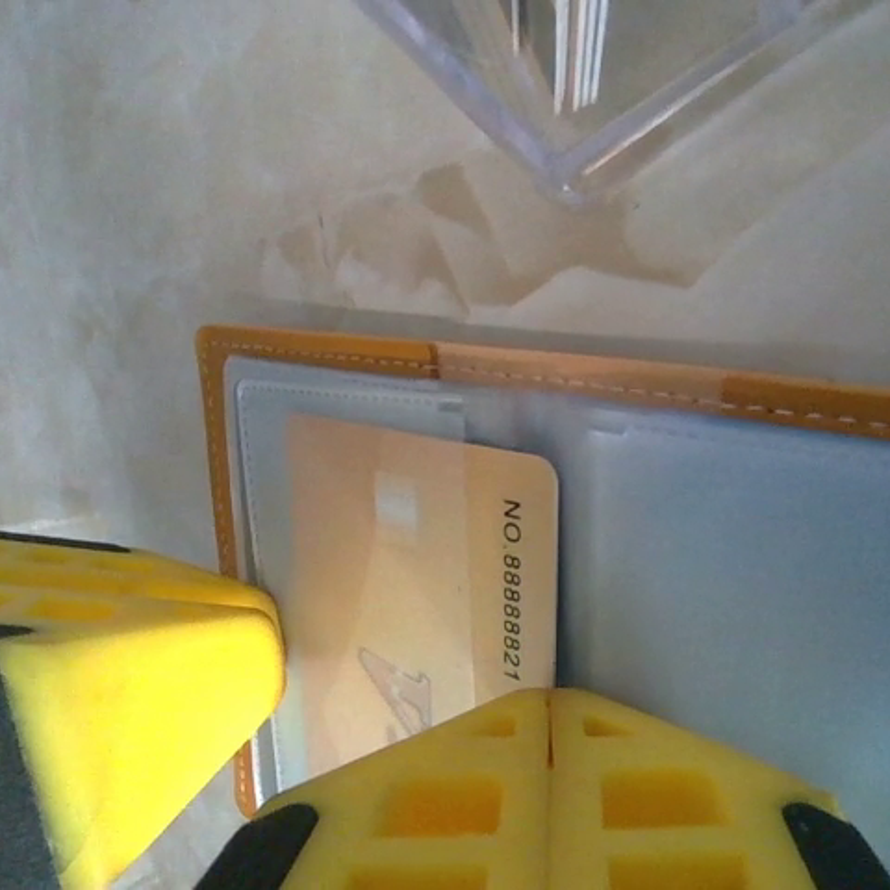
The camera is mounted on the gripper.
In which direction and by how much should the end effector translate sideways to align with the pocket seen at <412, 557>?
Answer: 19 millimeters to the left.
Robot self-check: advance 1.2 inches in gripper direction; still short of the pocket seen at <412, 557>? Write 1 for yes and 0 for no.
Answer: 0
